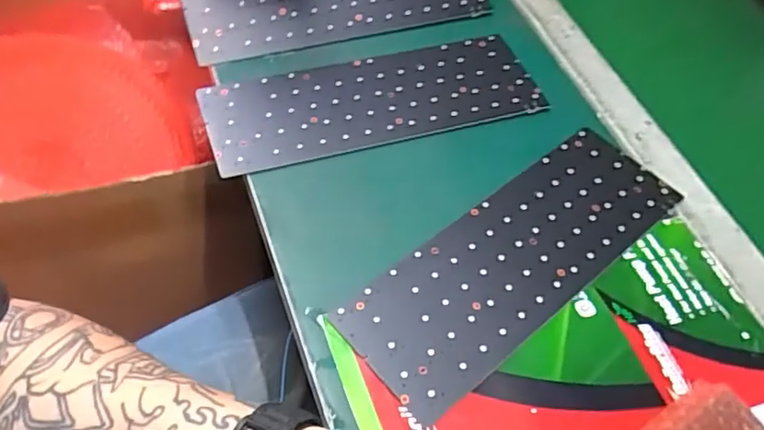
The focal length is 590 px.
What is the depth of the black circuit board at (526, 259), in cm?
41.9
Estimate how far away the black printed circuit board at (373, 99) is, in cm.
49.1
